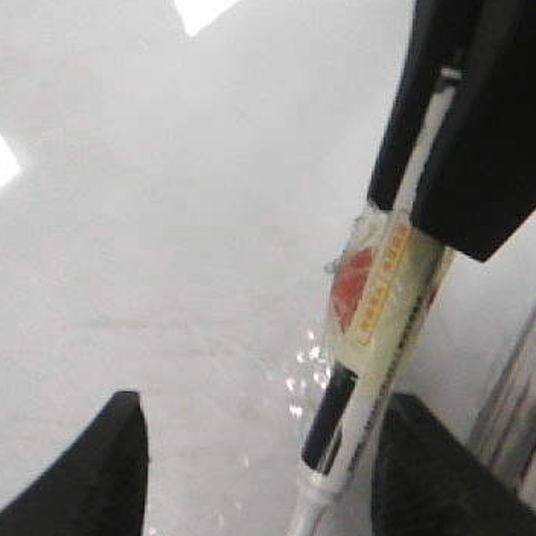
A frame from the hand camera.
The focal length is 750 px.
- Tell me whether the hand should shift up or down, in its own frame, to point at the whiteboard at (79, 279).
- Down
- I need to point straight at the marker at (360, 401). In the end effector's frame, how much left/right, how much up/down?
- 2.5 cm right and 2.9 cm down
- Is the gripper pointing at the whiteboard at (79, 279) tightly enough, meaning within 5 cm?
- No
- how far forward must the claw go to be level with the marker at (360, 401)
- ~5.6 cm
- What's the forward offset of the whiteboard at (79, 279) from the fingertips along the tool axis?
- ~13.9 cm
